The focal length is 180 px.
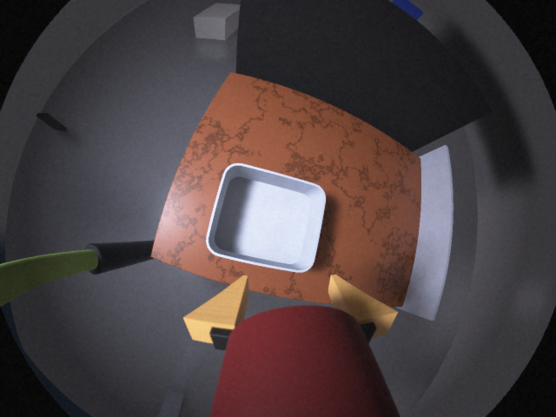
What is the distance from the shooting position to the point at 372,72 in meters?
0.406

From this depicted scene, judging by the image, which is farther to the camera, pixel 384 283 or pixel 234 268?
pixel 384 283

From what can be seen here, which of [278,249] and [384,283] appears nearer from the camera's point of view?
[278,249]

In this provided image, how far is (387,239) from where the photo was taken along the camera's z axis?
0.511 meters

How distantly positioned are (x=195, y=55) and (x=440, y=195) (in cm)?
257.1

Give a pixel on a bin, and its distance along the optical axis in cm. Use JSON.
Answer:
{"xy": [266, 219], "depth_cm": 44.1}

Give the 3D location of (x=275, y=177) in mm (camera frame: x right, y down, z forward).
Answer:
(-5, -67, 394)

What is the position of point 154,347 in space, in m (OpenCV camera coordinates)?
(-1.114, 1.247, 1.039)

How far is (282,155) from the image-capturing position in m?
0.475

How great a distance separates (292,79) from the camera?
1.790ft

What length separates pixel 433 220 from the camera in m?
0.493

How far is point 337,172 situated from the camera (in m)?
0.502

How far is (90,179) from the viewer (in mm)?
1101

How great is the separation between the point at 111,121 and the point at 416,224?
256.5 cm

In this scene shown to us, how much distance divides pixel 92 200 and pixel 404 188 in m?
2.274

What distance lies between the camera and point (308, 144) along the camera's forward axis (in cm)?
49.6

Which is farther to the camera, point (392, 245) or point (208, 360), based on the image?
point (208, 360)

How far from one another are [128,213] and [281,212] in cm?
145.4
